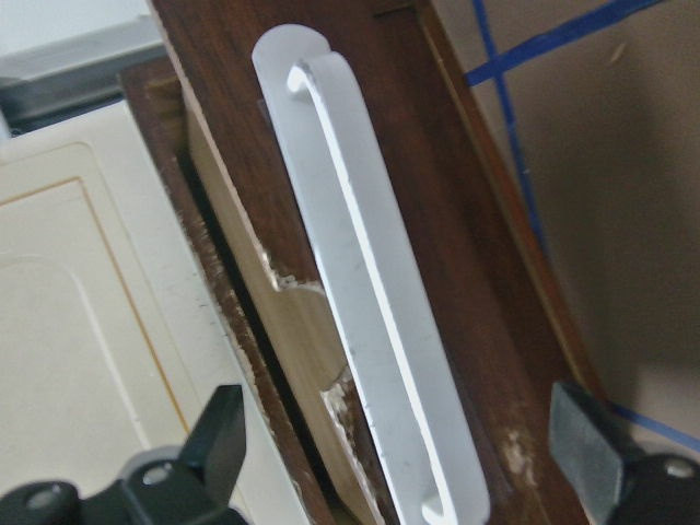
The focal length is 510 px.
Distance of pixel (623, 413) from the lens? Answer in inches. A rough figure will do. 13
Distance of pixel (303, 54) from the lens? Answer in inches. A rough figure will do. 7
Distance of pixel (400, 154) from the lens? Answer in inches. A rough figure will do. 8
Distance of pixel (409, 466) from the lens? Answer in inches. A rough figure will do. 7
